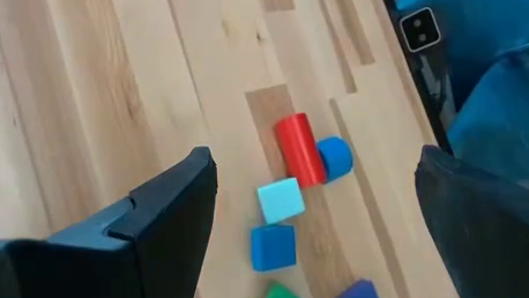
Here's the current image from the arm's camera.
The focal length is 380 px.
1. What is the projected distance from the fingertips to the red cylinder @ (300, 149) along the approach direction, in m?
0.187
